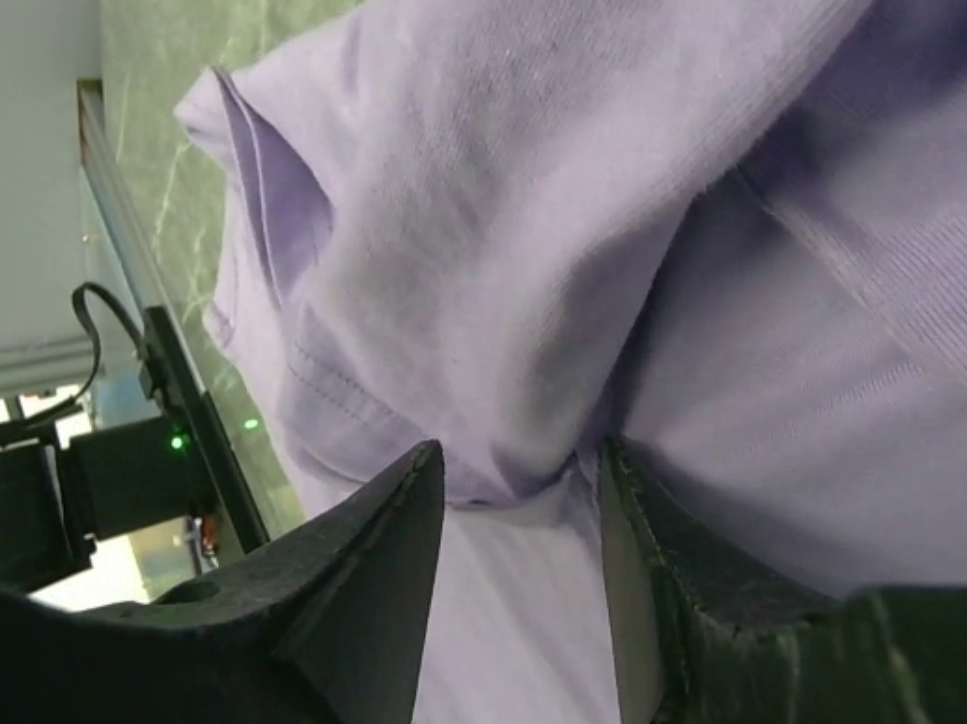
Q: How far off is the lavender cloth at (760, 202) from the hand's fingertips in millimeters? A rough figure will do.
A: 69mm
